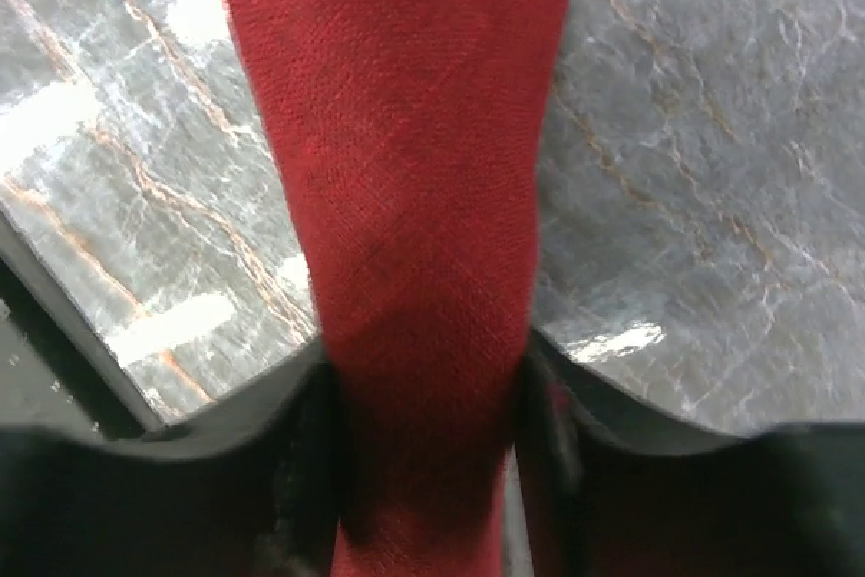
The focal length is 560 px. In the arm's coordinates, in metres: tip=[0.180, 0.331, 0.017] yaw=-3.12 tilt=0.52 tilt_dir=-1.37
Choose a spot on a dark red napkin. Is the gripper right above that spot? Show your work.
Dark red napkin: at (398, 33)
Spot straight below the gripper: (430, 325)
Error right in the picture ≈ -0.002 m
Error up in the picture ≈ 0.072 m
Picture right, in the arm's axes = (cos(yaw), sin(yaw)) = (cos(-3.12), sin(-3.12)) = (-1.000, -0.022)
Picture up, in the arm's axes = (-sin(yaw), cos(yaw)) = (0.022, -1.000)
Move = error right · picture right + error up · picture up = -0.002 · (-1.000, -0.022) + 0.072 · (0.022, -1.000) = (0.004, -0.072) m
New position = tip + move = (0.180, 0.331) + (0.004, -0.072) = (0.184, 0.259) m
Distance to move = √(0.004² + (-0.072)²) = 0.072 m
Lined up (within 0.02 m)? 0.072 ≥ 0.02, so no
